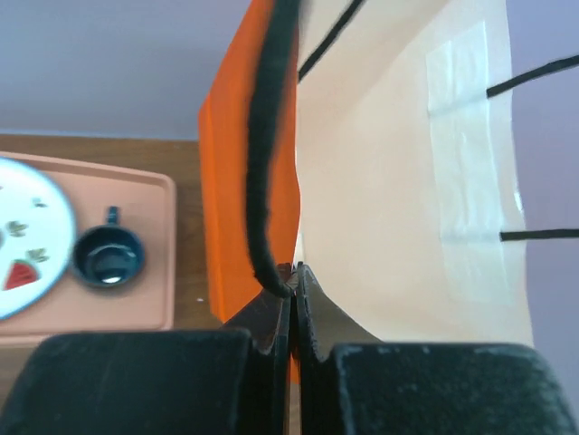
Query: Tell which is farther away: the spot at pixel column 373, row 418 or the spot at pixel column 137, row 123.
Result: the spot at pixel column 137, row 123
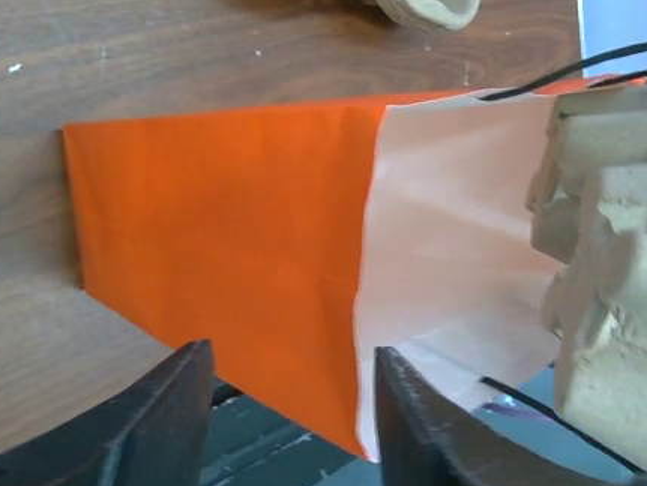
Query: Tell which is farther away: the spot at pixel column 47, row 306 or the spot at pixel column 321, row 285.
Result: the spot at pixel column 47, row 306
